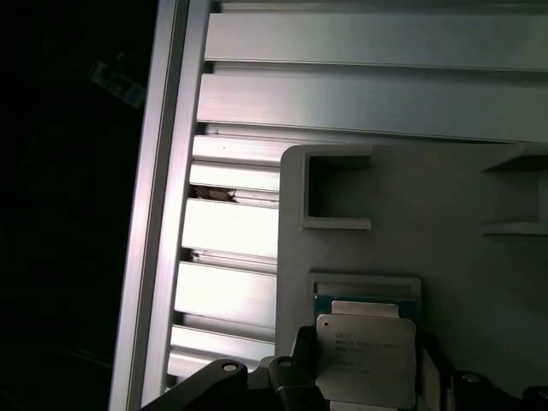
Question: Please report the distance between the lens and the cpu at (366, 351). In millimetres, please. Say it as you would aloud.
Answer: One hundred thirty millimetres.

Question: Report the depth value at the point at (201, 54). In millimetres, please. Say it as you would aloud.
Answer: Two hundred fourteen millimetres.

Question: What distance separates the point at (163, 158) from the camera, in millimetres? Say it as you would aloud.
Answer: Two hundred sixteen millimetres.

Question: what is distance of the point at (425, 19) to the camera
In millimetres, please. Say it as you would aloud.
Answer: One hundred ninety-two millimetres.

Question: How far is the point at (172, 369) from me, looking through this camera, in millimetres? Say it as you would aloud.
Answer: Two hundred seven millimetres.

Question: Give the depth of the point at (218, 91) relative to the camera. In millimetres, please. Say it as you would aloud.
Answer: Two hundred eleven millimetres.

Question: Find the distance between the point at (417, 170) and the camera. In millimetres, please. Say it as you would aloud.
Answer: One hundred eighty-two millimetres.

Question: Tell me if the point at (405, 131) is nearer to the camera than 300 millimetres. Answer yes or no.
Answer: Yes.

